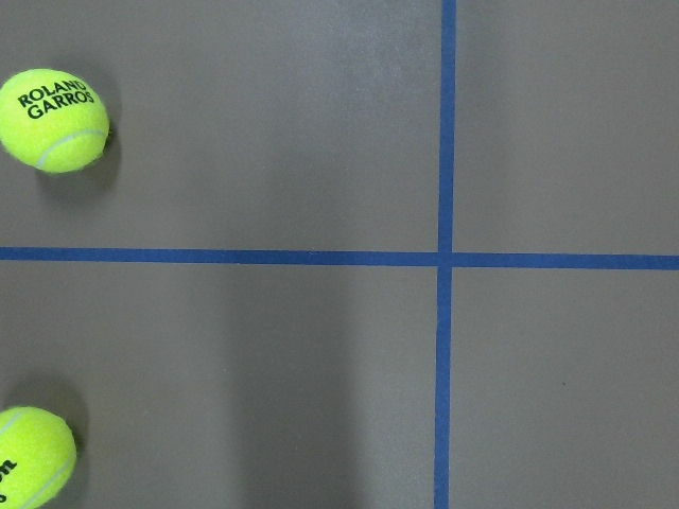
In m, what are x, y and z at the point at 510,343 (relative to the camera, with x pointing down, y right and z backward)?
(0.063, 0.119, -0.340)

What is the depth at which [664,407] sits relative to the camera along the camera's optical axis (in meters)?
0.331

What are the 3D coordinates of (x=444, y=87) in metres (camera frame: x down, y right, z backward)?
(-0.117, 0.074, -0.346)

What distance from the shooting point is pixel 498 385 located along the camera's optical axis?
341mm

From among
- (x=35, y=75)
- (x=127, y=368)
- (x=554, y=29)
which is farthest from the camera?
(x=127, y=368)

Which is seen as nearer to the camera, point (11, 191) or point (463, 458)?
point (463, 458)

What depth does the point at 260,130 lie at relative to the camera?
0.357 m

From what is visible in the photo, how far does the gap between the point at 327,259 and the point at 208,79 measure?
0.160 meters

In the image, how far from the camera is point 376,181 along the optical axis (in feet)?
1.148

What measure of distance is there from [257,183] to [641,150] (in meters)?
0.268

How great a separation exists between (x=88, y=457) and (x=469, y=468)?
280mm

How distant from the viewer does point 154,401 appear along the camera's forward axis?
362mm

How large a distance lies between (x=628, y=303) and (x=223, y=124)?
0.312 m

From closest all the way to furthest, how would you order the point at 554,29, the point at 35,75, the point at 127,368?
the point at 35,75 → the point at 554,29 → the point at 127,368

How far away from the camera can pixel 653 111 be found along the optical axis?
33.3 cm

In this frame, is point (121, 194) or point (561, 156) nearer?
point (561, 156)

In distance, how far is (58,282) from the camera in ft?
1.213

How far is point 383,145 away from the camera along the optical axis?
350mm

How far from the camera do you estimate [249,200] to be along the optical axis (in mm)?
358

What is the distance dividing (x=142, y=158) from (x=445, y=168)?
8.75 inches

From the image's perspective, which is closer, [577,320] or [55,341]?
[577,320]

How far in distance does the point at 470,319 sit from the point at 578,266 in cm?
8.2

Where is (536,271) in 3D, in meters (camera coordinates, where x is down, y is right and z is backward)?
(0.013, 0.136, -0.339)
